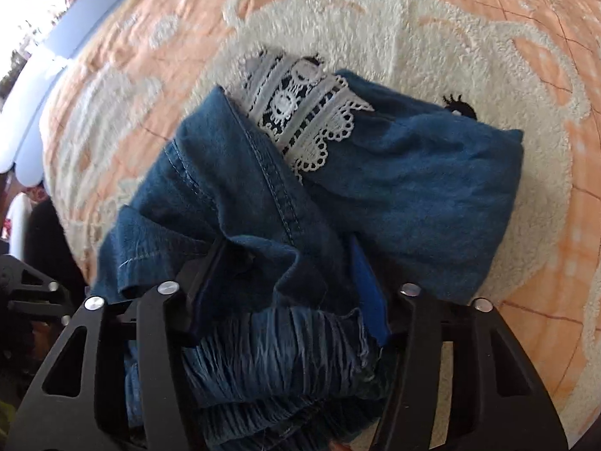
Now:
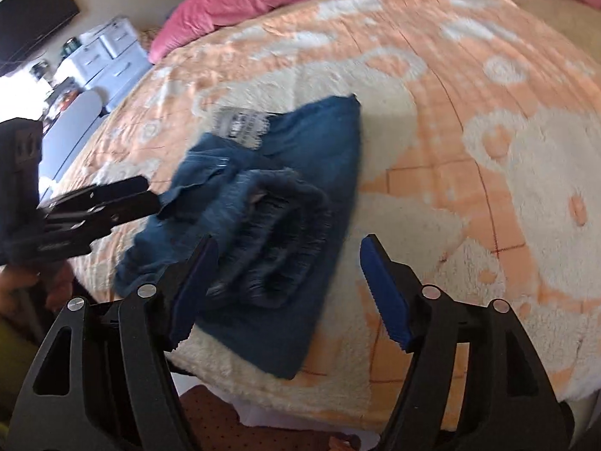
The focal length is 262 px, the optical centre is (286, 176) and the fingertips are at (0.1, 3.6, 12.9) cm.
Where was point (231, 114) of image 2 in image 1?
[282, 71]
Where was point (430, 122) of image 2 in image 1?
[575, 227]
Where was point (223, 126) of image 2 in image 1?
[260, 87]
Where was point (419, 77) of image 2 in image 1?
[582, 122]
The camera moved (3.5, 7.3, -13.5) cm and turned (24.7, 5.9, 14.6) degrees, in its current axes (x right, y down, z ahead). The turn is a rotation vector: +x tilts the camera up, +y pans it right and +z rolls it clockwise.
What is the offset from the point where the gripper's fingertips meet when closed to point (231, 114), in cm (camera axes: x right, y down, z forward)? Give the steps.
Match in image 1: (282, 71)
Lens distortion: small
With the camera's turn undone = (282, 71) rotated by (-24.7, -5.9, -14.6) degrees = (245, 195)
Disparity in y = 195 - 114 = 81 px
Pixels from centre = 195 - 176 = 19 px
Depth = (focal length · move down - pixels from centre · move ahead) / disparity = (262 · 7.3 - 19 · (-13.5)) / 81 = (1912.6 - (-256.5)) / 81 = 2169.1 / 81 = 26.8 cm
Right of the camera ≈ -5.9 cm
Down from the camera ≈ -6.5 cm
From the fingertips = (right, down, depth) - fingertips = (-5.9, -6.5, 26.8) - (0.1, 3.6, 12.9) = (-6.0, -10.1, 13.9) cm
Between the fingers? no
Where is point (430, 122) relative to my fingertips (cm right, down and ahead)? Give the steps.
Match in image 1: (575, 227)
Lens distortion: large, but it has little effect on this depth
With the camera's turn undone = (575, 227) rotated by (-24.7, -5.9, -14.6) degrees = (568, 269)
Disparity in y = 269 - 122 = 147 px
Pixels from centre = 269 - 176 = 93 px
Depth = (focal length · move down - pixels from centre · move ahead) / disparity = (262 · 7.3 - 93 · (-13.5)) / 147 = (1912.6 - (-1255.5)) / 147 = 3168.1 / 147 = 21.6 cm
Right of the camera ≈ 13.4 cm
Down from the camera ≈ -5.0 cm
From the fingertips = (right, down, depth) - fingertips = (13.4, -5.0, 21.6) - (0.1, 3.6, 12.9) = (13.3, -8.6, 8.7) cm
Between the fingers? no
